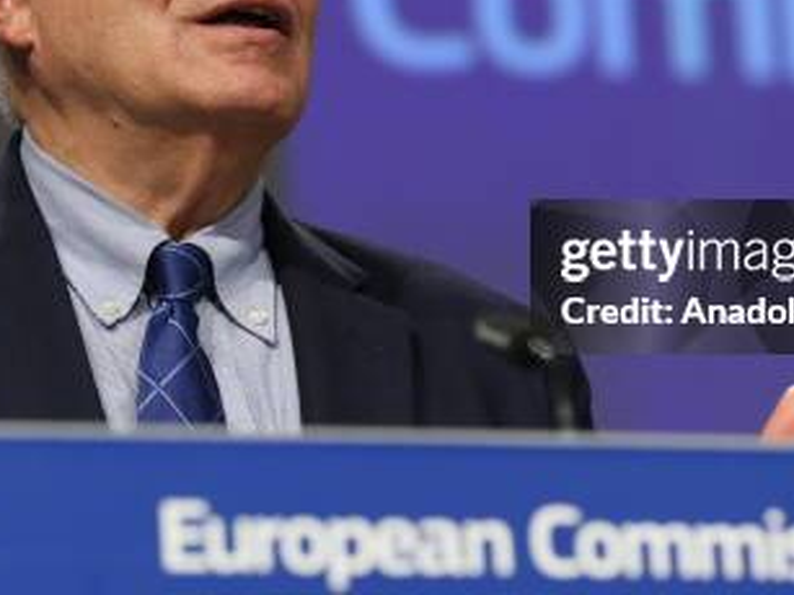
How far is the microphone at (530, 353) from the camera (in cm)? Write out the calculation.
Opposite edges: (482, 314), (580, 426)
Physical size parallel to the image plane ≈ 6.3 cm
Size in the image = √((580 - 482)² + (426 - 314)²) = 149 px
Focal length ≈ 6020 px
Depth = focal length · physical size / size in the image = 6020 · 6.3 / 149 = 254.5 cm
